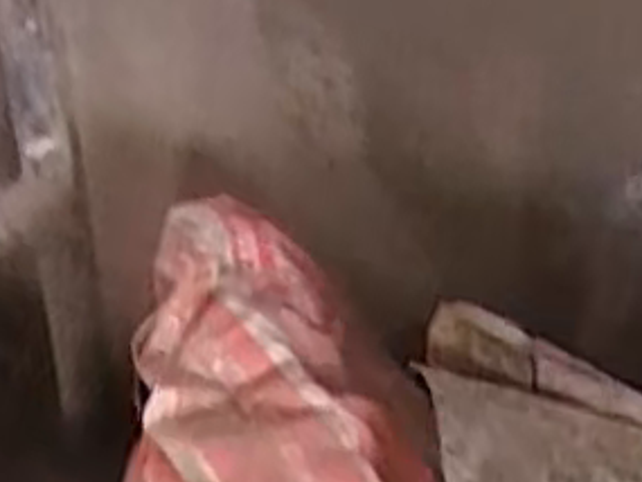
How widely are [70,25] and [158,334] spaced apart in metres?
0.48

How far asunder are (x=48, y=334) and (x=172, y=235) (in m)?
0.48

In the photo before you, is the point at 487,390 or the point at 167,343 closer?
the point at 487,390

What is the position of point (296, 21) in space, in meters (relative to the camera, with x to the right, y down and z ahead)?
(-0.020, -0.174, 1.075)

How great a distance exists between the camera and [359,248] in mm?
1185

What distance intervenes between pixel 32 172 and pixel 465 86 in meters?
0.49

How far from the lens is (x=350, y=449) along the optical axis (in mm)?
869

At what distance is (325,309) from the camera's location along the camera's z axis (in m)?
1.00

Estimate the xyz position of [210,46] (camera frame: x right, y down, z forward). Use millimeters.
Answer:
(-96, -170, 1179)

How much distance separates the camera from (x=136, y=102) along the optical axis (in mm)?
1307

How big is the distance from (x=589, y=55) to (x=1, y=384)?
771mm

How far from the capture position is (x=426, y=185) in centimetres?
106.7

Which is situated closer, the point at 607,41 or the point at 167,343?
the point at 167,343

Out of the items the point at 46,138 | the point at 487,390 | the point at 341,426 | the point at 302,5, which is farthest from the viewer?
the point at 46,138

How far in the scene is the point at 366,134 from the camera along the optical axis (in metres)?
1.09

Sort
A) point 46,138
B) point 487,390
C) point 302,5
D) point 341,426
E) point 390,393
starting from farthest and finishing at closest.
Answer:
point 46,138, point 302,5, point 390,393, point 341,426, point 487,390

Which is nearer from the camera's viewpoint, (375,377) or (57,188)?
(375,377)

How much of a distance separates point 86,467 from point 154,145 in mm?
323

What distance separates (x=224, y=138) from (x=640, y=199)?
447 millimetres

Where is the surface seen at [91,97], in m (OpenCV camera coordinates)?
(-0.230, -0.143, 1.347)

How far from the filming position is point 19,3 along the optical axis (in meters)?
1.17

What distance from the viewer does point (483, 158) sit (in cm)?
101.5

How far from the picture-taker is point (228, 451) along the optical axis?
0.86 meters
